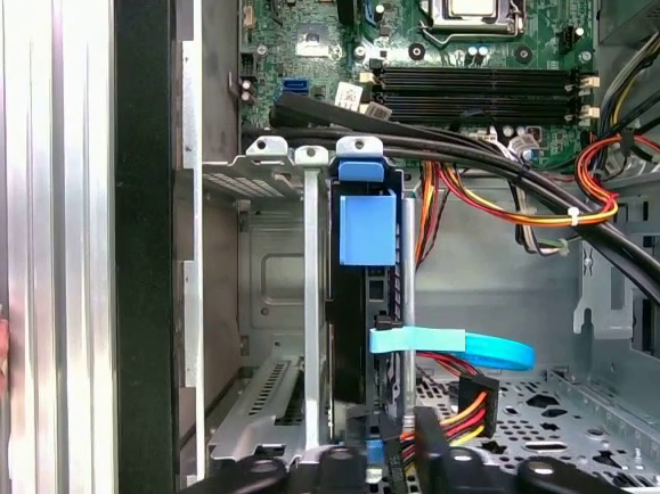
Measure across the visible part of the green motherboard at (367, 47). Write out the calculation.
Physical size ≈ 24.5 cm
Opposite edges: (239, 47), (592, 47)
Size in pixels = 592 - 239 = 353 px
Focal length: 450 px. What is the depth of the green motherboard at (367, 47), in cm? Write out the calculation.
Depth = focal length · physical size / size in pixels = 450 · 24.5 / 353 = 31.2 cm
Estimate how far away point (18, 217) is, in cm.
31.6
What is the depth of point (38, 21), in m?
0.314
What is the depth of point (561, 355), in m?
0.333
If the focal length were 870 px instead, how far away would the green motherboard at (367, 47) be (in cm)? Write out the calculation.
Depth = focal length · physical size / size in pixels = 870 · 24.5 / 353 = 60.4 cm
